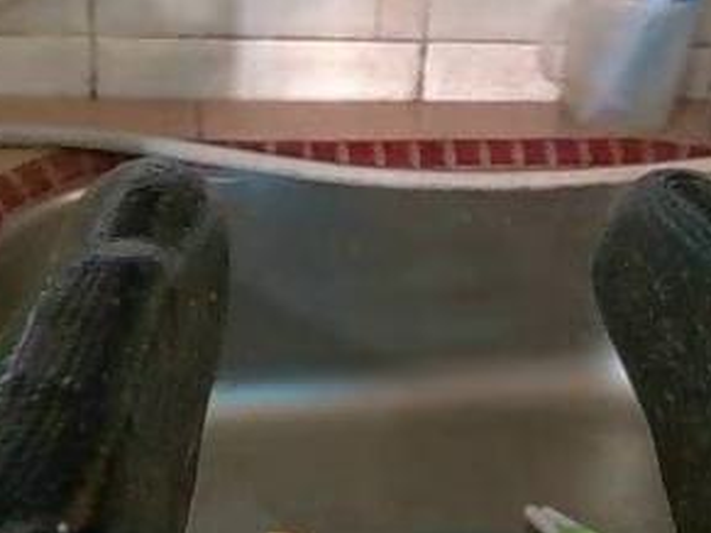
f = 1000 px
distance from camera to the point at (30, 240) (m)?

Approx. 0.443 meters

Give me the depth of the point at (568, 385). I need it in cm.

Approx. 57.6 centimeters

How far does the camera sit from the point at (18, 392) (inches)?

Approx. 2.6 inches

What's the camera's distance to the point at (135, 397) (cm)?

Approx. 6.9 centimeters

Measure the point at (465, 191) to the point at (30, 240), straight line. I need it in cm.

Approx. 21.6 centimeters

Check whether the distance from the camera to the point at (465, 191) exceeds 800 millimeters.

Nope

